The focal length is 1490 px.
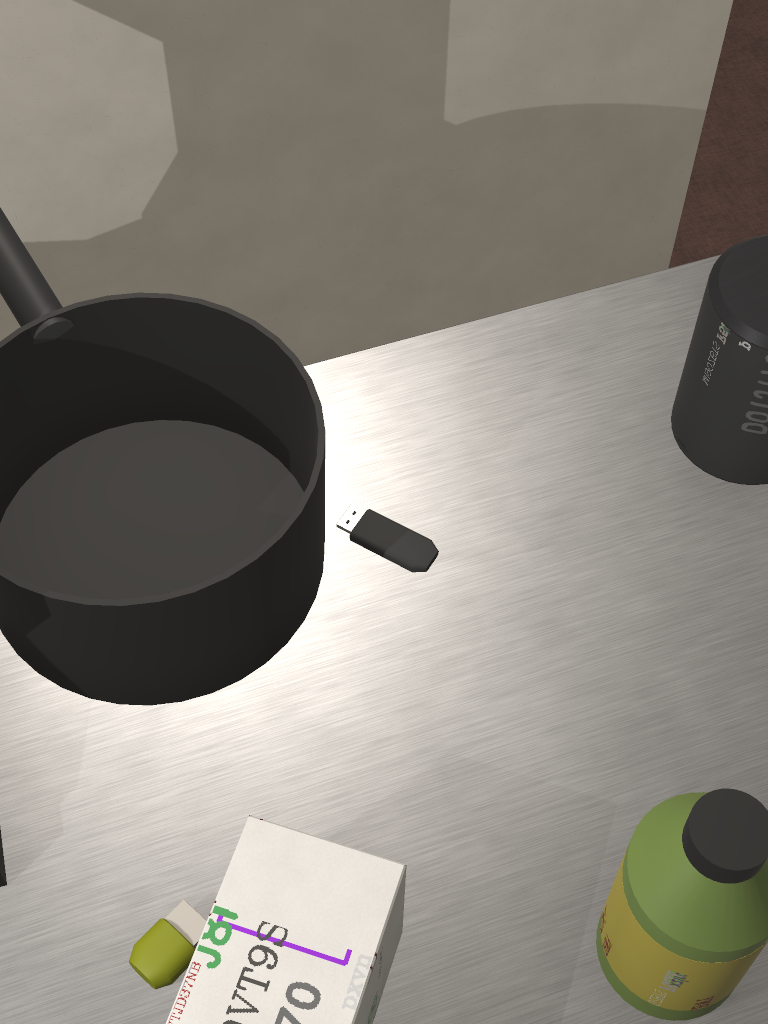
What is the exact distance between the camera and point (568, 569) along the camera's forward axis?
0.727 meters

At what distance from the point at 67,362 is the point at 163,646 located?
0.162 metres

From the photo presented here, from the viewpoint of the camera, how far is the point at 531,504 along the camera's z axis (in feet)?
2.456

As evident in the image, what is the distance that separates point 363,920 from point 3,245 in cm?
36.1

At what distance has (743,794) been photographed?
20.63 inches

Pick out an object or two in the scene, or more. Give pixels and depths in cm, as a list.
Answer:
- bottle (688, 904): 52.9 cm

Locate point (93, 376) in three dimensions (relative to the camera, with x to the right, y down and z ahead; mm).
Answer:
(-143, -67, 733)

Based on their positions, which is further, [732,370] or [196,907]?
[732,370]

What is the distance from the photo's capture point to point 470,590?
720mm

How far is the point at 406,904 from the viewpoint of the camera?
63.3 cm

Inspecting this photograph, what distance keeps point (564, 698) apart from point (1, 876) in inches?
10.27

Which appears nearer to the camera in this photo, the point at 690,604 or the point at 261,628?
the point at 261,628

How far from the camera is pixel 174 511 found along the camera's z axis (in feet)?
2.426

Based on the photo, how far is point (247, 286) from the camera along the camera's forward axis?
4.067ft

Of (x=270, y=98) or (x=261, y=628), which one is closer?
(x=261, y=628)

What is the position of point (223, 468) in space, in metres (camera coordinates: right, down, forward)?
(-0.081, -0.022, 0.754)

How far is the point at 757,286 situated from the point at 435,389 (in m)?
0.183

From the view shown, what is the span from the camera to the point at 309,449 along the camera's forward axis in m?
0.704
